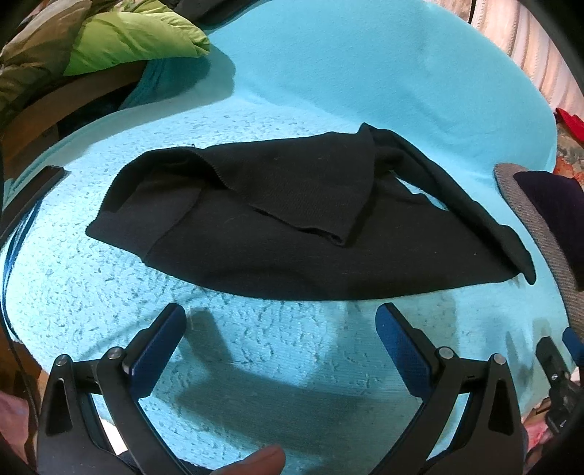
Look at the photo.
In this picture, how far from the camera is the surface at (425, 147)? I'd say 18.4 inches.
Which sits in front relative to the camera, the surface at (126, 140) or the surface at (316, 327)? The surface at (316, 327), I think.
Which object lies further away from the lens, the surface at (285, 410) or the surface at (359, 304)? The surface at (359, 304) is deeper.
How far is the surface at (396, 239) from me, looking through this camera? The surface at (396, 239) sits about 6.5 inches away.
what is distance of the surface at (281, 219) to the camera Estimated at 5.8 inches.
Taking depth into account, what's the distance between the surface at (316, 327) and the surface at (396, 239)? 3.9 inches
